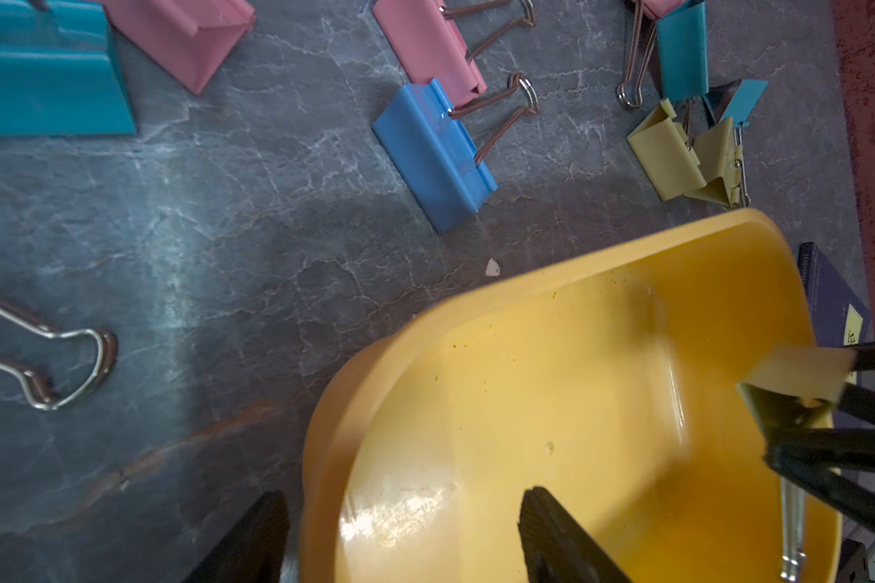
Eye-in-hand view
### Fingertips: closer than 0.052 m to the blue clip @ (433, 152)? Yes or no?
no

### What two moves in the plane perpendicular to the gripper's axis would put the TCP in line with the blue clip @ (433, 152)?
right 0.011 m; up 0.078 m

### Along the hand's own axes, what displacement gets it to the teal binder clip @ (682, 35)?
right 0.185 m; up 0.135 m; forward 0.219 m

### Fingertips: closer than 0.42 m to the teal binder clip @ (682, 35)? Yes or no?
yes

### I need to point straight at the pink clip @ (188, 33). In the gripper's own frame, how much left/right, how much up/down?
left 0.060 m; up 0.108 m

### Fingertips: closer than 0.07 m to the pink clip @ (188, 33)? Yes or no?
no

